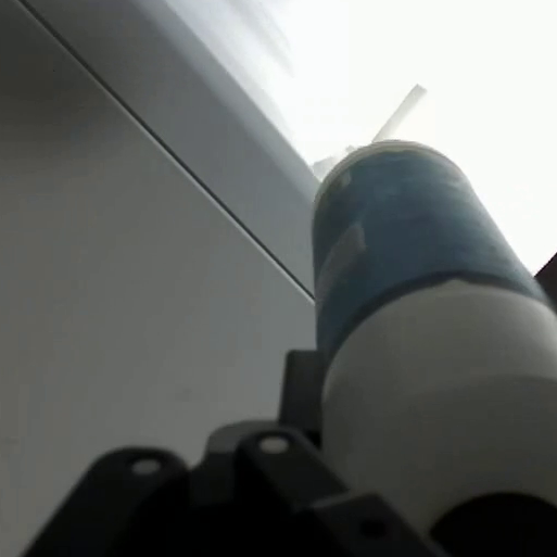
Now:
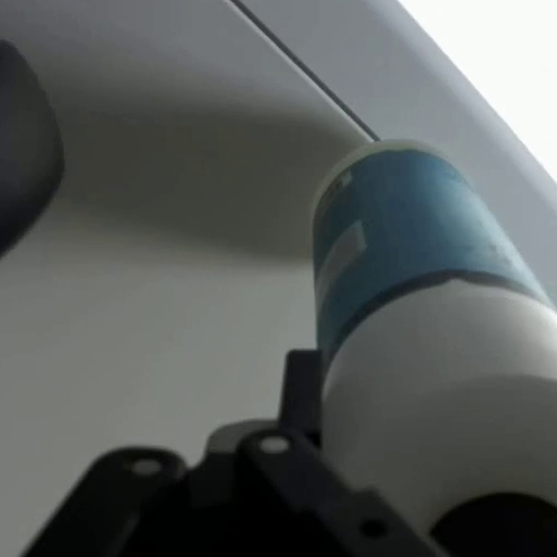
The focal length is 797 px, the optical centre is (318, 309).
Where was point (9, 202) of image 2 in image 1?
out of view
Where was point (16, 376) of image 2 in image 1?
out of view
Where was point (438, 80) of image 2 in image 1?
[237, 106]
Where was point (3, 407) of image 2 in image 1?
out of view
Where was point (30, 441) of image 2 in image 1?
out of view
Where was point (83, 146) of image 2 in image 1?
out of view
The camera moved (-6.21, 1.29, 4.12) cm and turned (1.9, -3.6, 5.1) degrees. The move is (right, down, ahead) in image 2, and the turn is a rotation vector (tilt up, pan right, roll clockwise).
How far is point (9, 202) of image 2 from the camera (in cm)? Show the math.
In image 1: out of view, so can't triangulate
Depth by eye: about 14.7 cm
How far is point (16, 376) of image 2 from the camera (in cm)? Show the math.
In image 1: out of view, so can't triangulate
Depth by eye: about 33.7 cm
